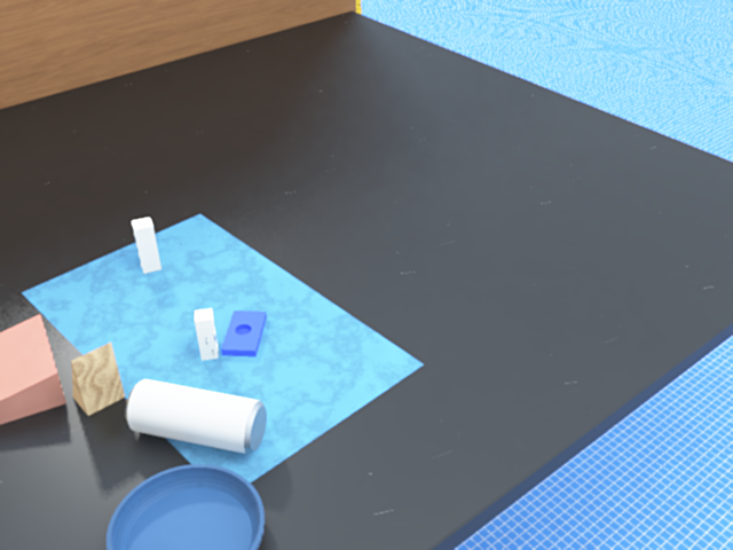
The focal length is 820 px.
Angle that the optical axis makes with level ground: 36 degrees
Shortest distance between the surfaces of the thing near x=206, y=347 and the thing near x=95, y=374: 93 millimetres
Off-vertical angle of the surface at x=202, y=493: 87 degrees
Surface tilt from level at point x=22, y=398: 89 degrees
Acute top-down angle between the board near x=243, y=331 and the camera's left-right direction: 86 degrees
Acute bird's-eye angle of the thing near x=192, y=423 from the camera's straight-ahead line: 74 degrees
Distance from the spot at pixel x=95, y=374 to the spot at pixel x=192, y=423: 128 millimetres
